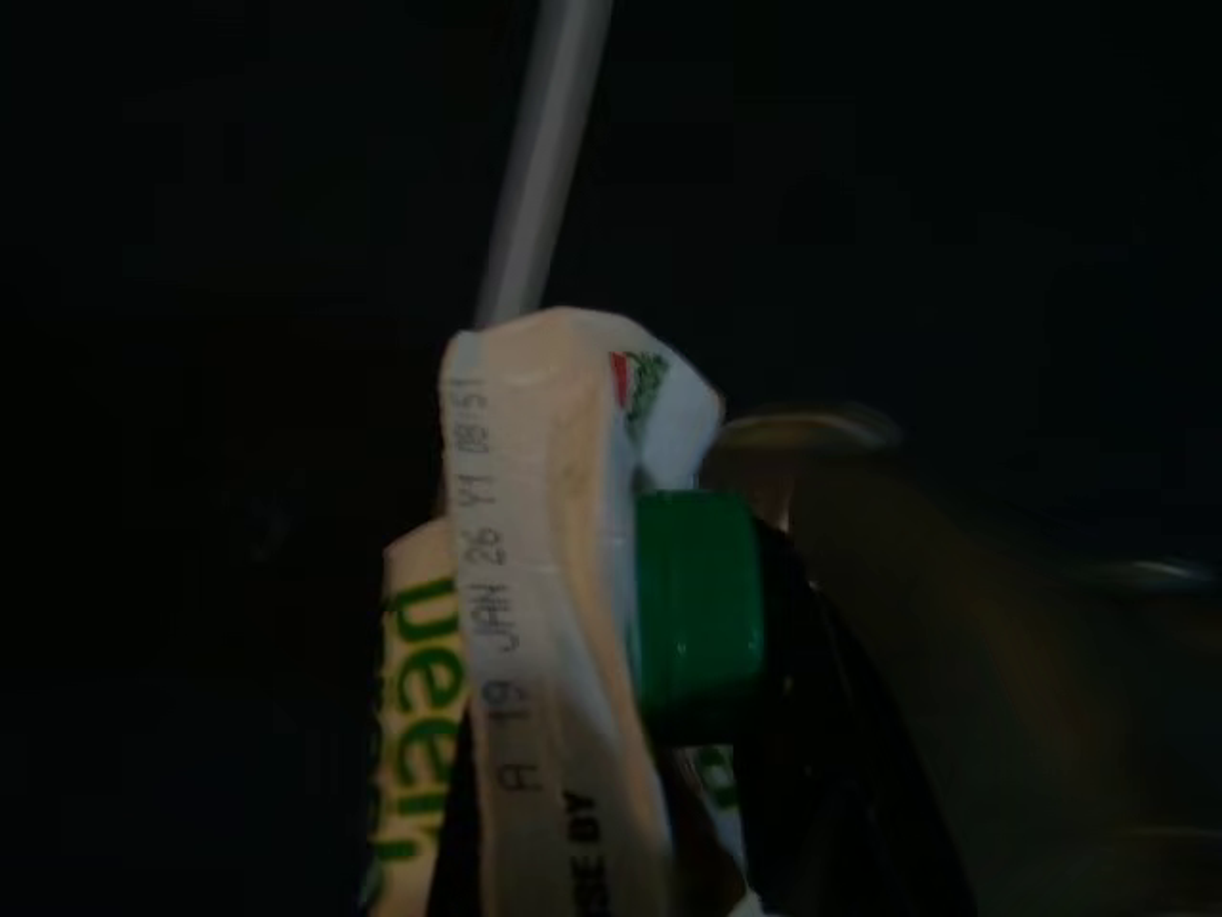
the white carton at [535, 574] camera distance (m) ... 0.075
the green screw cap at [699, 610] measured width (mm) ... 13
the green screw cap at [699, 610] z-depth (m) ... 0.077
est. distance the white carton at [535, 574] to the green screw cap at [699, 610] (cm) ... 1.7
